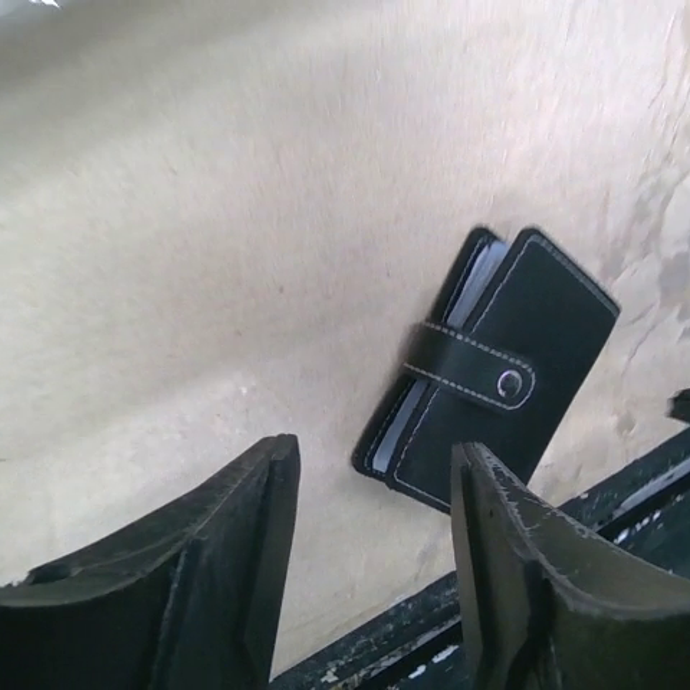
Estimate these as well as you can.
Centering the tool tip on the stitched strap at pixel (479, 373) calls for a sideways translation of 1.3 in to the right.
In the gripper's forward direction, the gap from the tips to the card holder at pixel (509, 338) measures 2.9 in.
